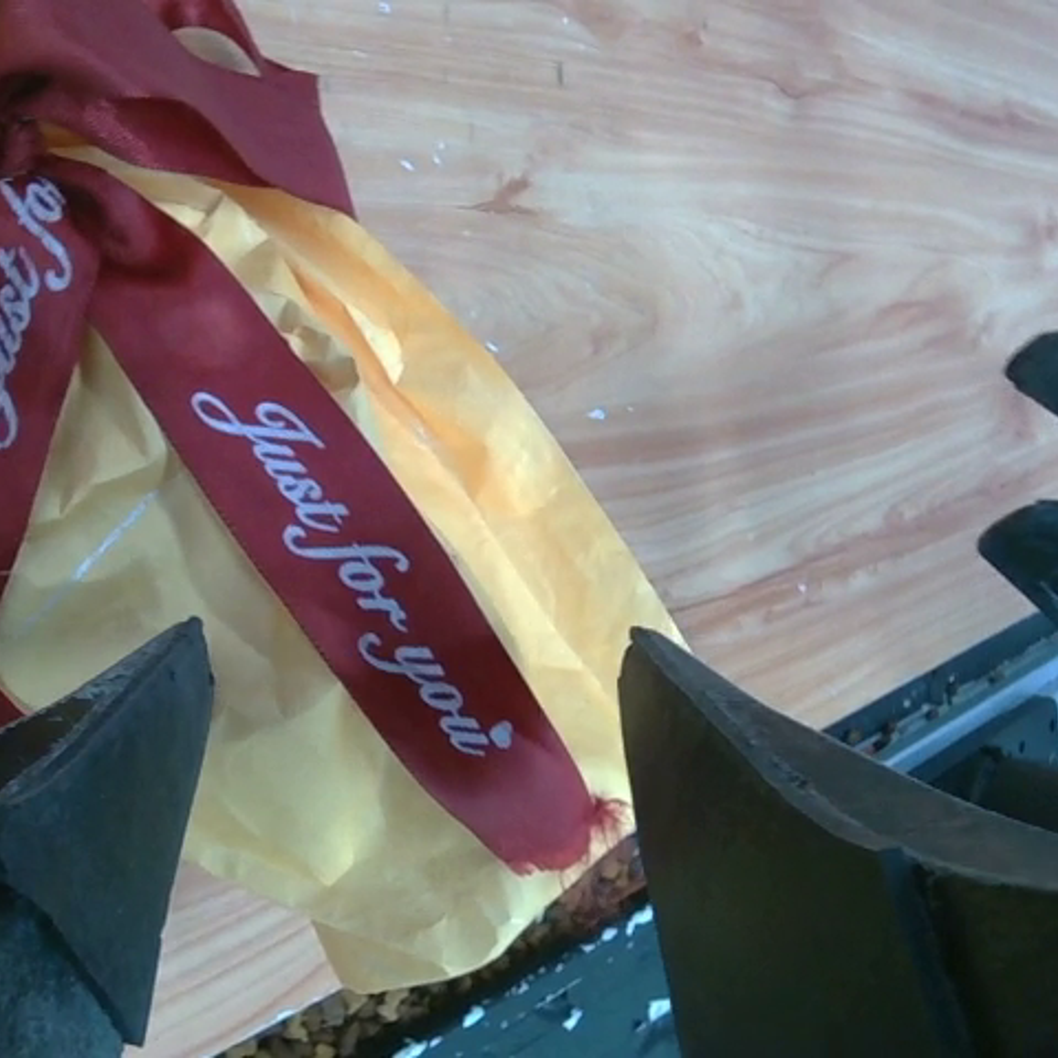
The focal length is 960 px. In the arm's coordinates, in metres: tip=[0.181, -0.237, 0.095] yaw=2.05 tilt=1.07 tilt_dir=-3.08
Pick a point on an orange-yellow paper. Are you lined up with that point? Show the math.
Orange-yellow paper: at (325, 832)
Where the gripper would land if lowered vertically: (414, 650)
Gap right in the image ≈ -0.002 m
Gap up in the image ≈ -0.033 m
Image right, in the arm's axes = (cos(yaw), sin(yaw)) = (cos(2.05), sin(2.05)) = (-0.461, 0.887)
Image up, in the arm's axes = (-sin(yaw), cos(yaw)) = (-0.887, -0.461)
Move = gap right × image right + gap up × image up = -0.002 × (-0.461, 0.887) + (-0.033) × (-0.887, -0.461) = (0.030, 0.013) m
New position = tip + move = (0.181, -0.237) + (0.030, 0.013) = (0.211, -0.224) m
Length of the move = √(0.030² + 0.013²) = 0.033 m
Lined up (within 0.02 m)? 0.033 ≥ 0.02, so no
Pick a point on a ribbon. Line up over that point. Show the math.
Ribbon: at (31, 254)
Where the gripper would land if lowered vertically: (414, 650)
Gap right in the image ≈ -0.055 m
Gap up in the image ≈ 0.055 m
Image right, in the arm's axes = (cos(yaw), sin(yaw)) = (cos(2.05), sin(2.05)) = (-0.461, 0.887)
Image up, in the arm's axes = (-sin(yaw), cos(yaw)) = (-0.887, -0.461)
Move = gap right × image right + gap up × image up = -0.055 × (-0.461, 0.887) + 0.055 × (-0.887, -0.461) = (-0.023, -0.074) m
New position = tip + move = (0.181, -0.237) + (-0.023, -0.074) = (0.158, -0.311) m
Length of the move = √((-0.023)² + (-0.074)²) = 0.077 m
Already lined up (within 0.02 m)? 0.077 ≥ 0.02, so no
